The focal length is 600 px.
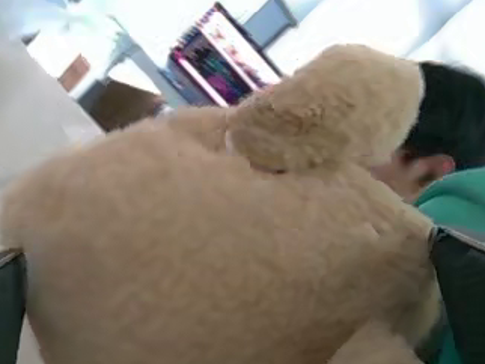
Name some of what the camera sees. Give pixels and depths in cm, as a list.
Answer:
- tan plush charm [207,288]: 9.5 cm

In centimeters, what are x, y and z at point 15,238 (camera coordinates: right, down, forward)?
(-4.0, 1.0, 10.2)

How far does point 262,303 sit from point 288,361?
0.033 feet

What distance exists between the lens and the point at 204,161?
0.107 m

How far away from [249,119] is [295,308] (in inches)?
1.43

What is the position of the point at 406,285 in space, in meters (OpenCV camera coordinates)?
(0.027, 0.017, 0.102)

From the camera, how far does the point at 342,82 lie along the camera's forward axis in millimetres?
112

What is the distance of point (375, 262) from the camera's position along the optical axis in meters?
0.102

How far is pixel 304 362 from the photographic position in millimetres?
95

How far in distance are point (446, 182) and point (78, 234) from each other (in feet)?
0.325

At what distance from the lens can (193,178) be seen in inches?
4.10

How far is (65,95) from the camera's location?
690 mm

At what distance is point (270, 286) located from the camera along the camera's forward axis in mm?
96

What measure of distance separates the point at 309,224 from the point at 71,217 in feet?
0.134

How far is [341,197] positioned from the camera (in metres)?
0.107
